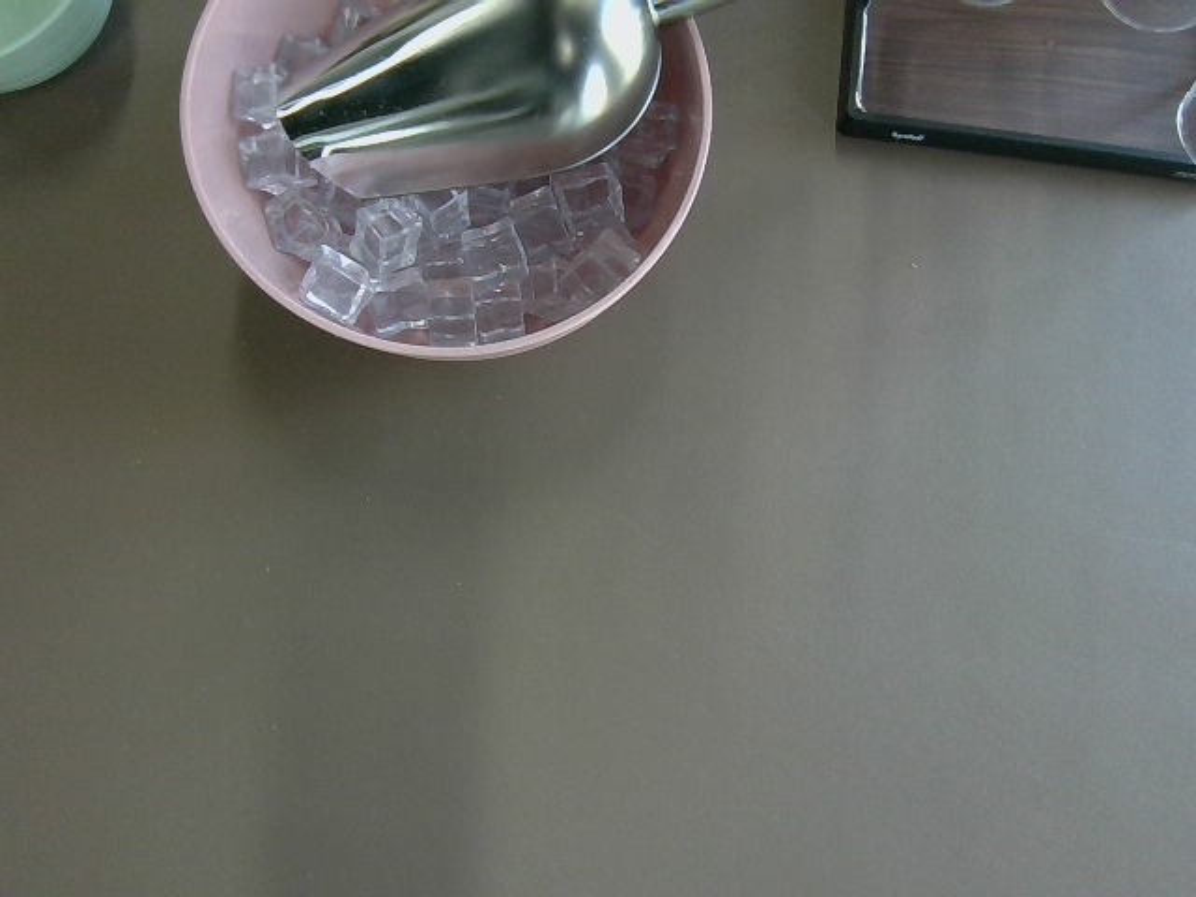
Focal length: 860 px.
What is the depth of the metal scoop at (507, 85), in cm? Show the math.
Physical size ≈ 15.0 cm
Opposite edges: (278, 115), (658, 66)
Apparent size = sqrt((658 - 278)^2 + (115 - 66)^2) = 383 px
Depth = focal length * physical size / apparent size = 860 * 15.0 / 383 = 33.7 cm
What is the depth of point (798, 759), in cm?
39.0
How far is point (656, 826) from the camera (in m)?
0.383
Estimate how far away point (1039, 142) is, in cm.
42.9
